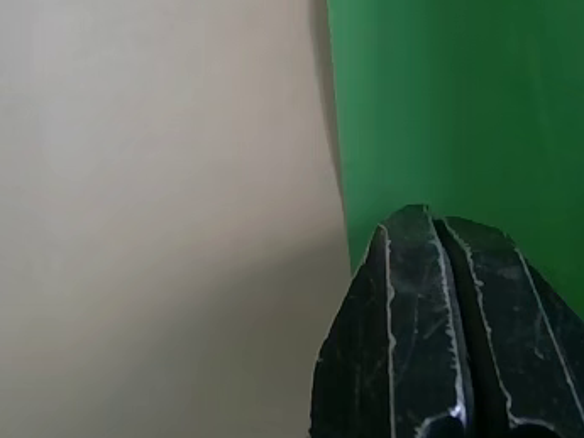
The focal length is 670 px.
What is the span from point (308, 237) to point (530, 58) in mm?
46

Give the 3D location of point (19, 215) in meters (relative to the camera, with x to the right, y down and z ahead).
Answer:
(-0.042, -0.001, 0.109)

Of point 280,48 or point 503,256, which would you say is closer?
point 503,256

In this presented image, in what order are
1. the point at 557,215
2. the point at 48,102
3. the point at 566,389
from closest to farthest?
the point at 566,389
the point at 557,215
the point at 48,102

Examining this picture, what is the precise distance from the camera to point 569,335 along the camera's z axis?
6.6 centimetres

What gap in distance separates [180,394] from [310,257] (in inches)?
1.05

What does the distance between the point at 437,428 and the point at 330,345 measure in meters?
0.015

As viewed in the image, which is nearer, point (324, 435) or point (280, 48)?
point (324, 435)

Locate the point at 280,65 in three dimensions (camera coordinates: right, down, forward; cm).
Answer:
(-0.2, -2.8, 11.9)

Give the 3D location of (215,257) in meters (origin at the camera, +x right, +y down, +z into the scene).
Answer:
(-0.011, 0.006, 0.105)

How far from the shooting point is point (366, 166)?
0.109 meters

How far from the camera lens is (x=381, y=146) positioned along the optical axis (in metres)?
0.110

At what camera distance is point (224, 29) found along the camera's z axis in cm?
12.2

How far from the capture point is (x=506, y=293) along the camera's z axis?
70mm

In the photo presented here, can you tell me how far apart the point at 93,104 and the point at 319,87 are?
0.126 feet

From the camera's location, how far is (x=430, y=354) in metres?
0.063

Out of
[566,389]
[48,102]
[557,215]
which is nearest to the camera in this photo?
[566,389]

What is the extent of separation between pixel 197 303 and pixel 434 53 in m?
0.058

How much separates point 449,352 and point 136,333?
53 mm

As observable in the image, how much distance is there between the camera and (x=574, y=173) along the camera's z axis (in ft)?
0.291

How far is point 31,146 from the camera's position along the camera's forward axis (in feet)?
0.373

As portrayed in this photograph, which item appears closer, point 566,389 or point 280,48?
point 566,389

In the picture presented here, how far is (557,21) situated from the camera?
95 mm
